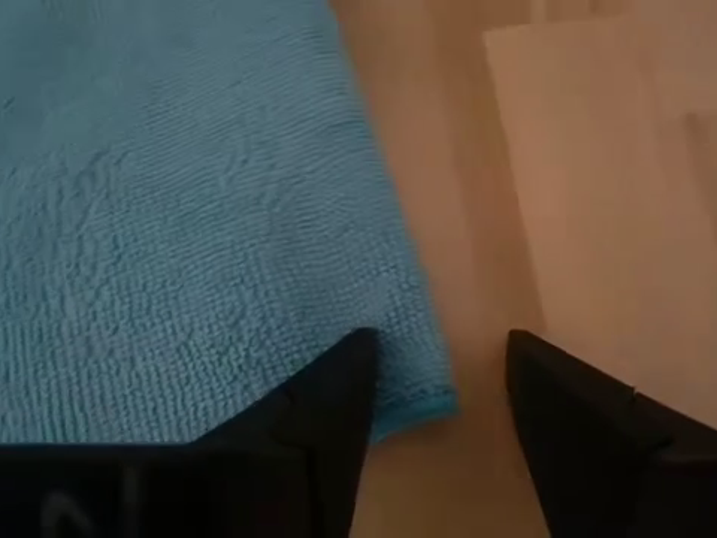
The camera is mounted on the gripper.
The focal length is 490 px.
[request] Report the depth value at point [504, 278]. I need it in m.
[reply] 0.108 m
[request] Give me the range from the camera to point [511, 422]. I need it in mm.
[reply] 100 mm
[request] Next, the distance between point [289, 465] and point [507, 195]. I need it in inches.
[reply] 3.3 in
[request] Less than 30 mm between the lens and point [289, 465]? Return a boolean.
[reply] false
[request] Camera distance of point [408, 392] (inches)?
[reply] 3.9 in
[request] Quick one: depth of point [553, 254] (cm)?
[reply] 10.8 cm
